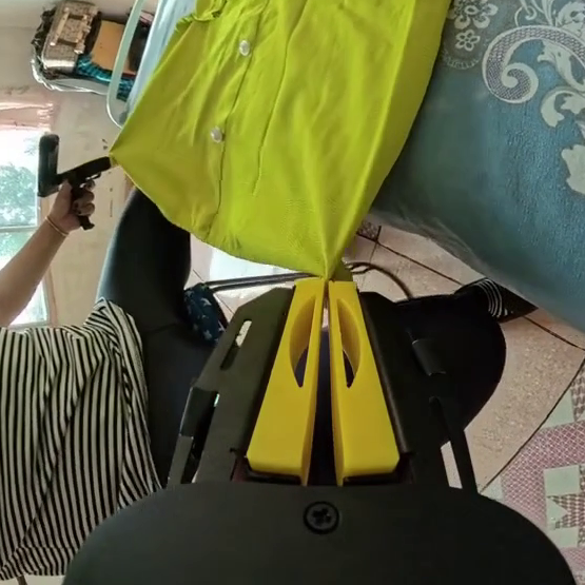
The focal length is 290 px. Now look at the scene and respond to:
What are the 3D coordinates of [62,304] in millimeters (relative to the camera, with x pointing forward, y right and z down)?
(3553, -3323, 173)

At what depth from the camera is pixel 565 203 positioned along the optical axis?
13.2 centimetres

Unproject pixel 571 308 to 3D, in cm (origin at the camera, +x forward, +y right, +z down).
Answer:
(15.4, 20.4, 1.3)

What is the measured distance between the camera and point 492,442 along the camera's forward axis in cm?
72.1

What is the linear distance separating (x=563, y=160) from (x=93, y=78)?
11.431 ft

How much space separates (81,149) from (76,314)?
7.579ft

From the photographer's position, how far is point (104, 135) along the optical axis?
2949 mm

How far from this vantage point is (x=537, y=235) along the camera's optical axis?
15.3 cm

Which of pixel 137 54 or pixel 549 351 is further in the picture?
pixel 137 54

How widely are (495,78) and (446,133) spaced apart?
6.2 cm

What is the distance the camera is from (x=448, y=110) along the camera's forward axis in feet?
0.605

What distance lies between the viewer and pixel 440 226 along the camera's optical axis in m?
0.222

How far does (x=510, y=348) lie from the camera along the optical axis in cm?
67.8

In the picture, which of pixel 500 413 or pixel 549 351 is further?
pixel 500 413

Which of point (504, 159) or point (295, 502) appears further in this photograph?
point (504, 159)

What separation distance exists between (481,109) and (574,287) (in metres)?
0.147

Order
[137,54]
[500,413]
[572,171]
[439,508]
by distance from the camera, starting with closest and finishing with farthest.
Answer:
[439,508], [572,171], [500,413], [137,54]

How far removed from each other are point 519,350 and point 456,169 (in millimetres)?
741

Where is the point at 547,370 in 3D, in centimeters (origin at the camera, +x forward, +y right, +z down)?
(59.8, 69.2, 22.0)

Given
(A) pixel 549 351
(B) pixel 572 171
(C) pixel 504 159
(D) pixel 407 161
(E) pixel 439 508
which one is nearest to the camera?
(E) pixel 439 508

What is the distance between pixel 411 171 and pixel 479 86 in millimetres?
90

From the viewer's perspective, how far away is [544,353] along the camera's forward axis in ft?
1.984

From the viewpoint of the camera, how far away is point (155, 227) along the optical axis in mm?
631
